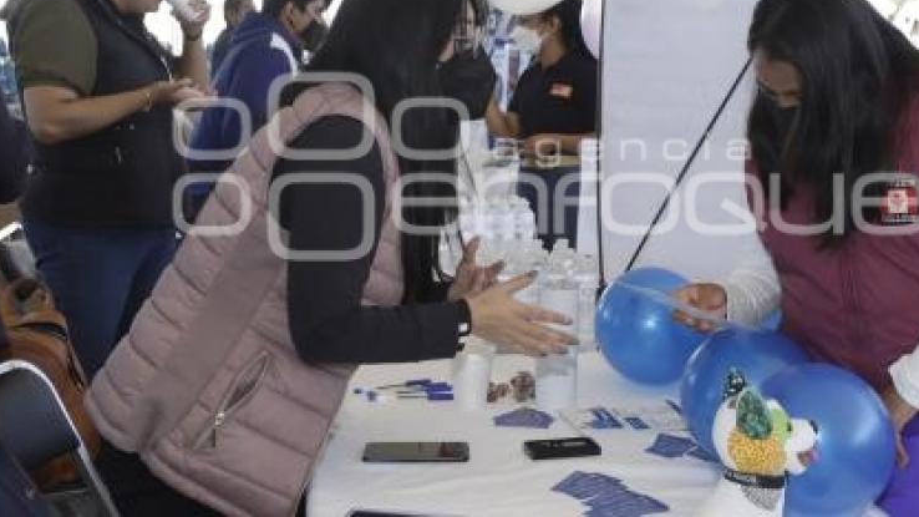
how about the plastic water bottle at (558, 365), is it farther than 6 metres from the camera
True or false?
False.
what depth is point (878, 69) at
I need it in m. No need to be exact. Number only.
2.2
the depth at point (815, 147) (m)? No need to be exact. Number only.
2.2
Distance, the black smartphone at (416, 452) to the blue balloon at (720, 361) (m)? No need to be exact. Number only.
0.4
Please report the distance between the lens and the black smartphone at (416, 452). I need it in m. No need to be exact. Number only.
2.2
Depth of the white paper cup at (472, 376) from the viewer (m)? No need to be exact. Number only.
2.4
